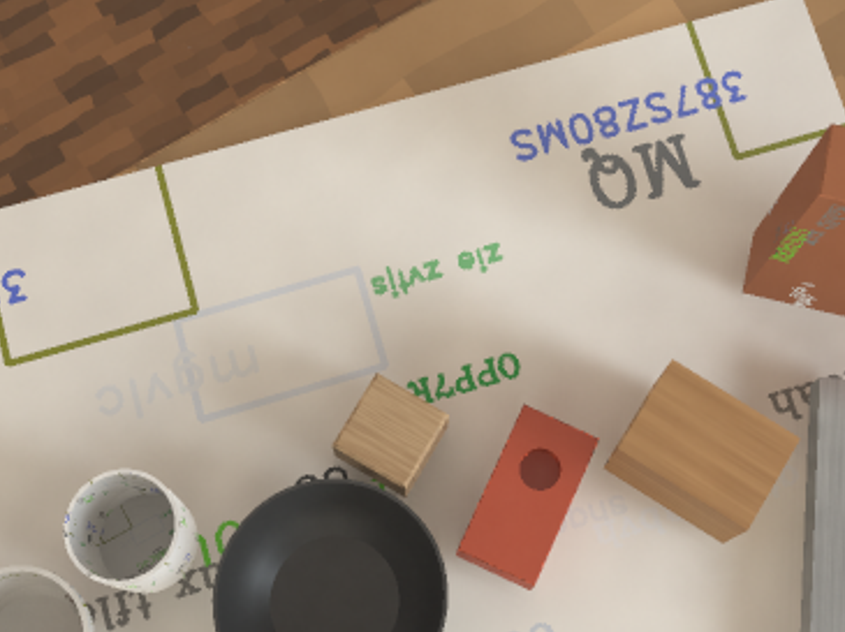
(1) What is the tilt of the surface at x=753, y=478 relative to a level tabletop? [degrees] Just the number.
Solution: 0
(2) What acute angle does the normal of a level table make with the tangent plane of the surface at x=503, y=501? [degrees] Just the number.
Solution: 90
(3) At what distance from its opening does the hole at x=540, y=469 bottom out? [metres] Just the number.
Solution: 0.010
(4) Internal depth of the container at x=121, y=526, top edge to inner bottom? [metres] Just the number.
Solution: 0.061
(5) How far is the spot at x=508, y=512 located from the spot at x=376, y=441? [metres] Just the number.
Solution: 0.058
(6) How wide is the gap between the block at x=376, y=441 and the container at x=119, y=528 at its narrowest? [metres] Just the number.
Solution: 0.061
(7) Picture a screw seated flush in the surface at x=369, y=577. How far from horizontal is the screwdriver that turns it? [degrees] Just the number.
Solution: 90
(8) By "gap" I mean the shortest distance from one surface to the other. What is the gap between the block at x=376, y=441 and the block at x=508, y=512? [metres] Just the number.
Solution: 0.025
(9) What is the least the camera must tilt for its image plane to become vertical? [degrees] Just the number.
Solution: 78
